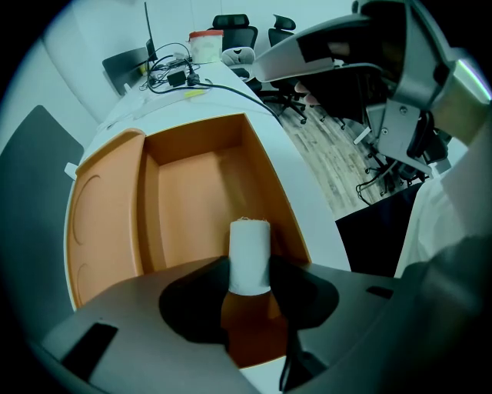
(1) Of the white roll and the orange box, which one is farther from the camera?
Solution: The orange box
(2) I'm wondering whether the white roll is less wide than 2 centimetres.
Solution: No
